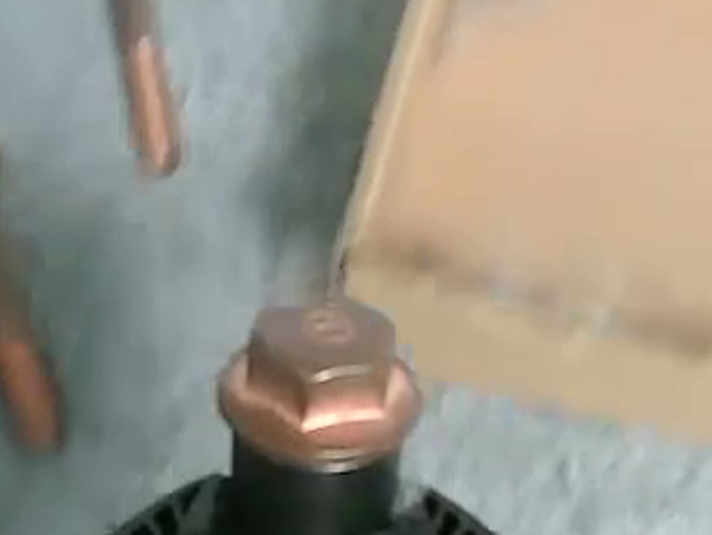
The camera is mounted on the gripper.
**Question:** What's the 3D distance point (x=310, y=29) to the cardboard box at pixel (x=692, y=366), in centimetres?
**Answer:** I get 14.0 centimetres.

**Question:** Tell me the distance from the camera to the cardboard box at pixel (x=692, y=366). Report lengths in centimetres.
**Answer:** The cardboard box at pixel (x=692, y=366) sits about 19.7 centimetres away.

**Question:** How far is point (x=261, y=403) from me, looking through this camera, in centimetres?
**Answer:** Somewhere near 10.7 centimetres.

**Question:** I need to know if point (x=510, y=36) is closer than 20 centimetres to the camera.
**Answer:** No.

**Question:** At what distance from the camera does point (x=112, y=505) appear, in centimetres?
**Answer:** Depth: 22.3 centimetres.

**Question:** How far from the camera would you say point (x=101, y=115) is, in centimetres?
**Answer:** It's roughly 26.6 centimetres from the lens.

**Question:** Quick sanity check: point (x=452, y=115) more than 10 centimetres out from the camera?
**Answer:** Yes.

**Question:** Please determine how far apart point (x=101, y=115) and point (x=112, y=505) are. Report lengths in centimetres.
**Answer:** ~10.0 centimetres

